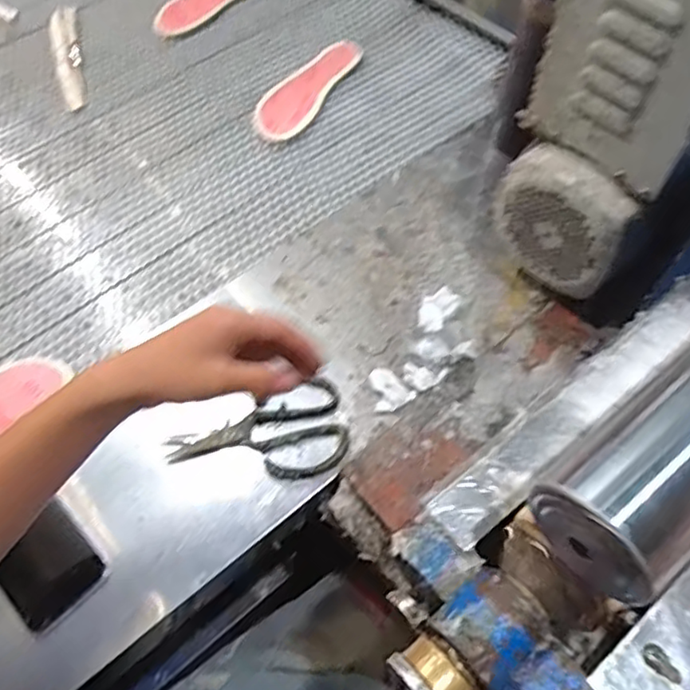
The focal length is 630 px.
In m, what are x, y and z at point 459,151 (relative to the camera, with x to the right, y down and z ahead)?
(0.147, -0.250, 0.805)

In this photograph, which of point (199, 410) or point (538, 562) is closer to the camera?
point (538, 562)

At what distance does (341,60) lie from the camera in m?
0.93

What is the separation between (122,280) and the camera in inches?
29.90

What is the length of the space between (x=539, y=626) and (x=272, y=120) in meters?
0.77

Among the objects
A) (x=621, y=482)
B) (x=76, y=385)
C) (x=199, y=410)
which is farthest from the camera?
(x=199, y=410)

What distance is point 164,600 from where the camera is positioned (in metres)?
0.54

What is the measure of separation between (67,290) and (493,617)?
2.132 feet

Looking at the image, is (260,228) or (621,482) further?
(260,228)

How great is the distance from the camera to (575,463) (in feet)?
0.82

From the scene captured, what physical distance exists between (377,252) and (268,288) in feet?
0.44

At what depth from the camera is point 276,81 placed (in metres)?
0.92

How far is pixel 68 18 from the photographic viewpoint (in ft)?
3.18

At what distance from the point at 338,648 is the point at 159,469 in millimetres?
236

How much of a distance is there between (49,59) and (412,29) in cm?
56.1

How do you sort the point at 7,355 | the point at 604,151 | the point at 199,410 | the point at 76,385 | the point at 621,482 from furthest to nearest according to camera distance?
1. the point at 7,355
2. the point at 199,410
3. the point at 604,151
4. the point at 76,385
5. the point at 621,482

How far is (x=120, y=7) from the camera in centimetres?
99.0

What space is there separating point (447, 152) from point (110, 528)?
1.930 ft

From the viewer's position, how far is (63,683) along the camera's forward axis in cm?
50.5

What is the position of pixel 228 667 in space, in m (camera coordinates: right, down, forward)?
(-0.109, 0.301, 0.591)

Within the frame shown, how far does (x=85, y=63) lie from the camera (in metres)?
0.94

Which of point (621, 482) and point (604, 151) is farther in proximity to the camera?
point (604, 151)

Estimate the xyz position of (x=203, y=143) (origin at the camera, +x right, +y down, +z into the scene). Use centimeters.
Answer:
(-19.8, -28.2, 86.1)
